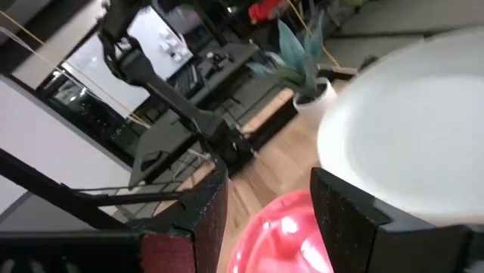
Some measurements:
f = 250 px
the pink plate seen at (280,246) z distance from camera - 258 mm
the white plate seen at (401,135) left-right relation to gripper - right
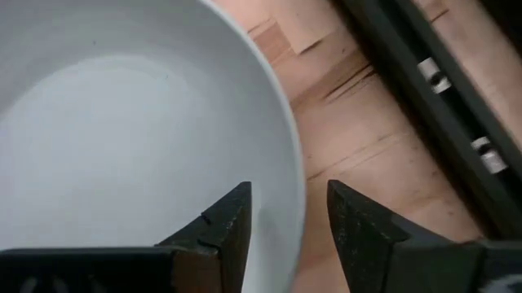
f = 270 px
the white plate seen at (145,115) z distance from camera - 136 mm
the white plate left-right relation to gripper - left
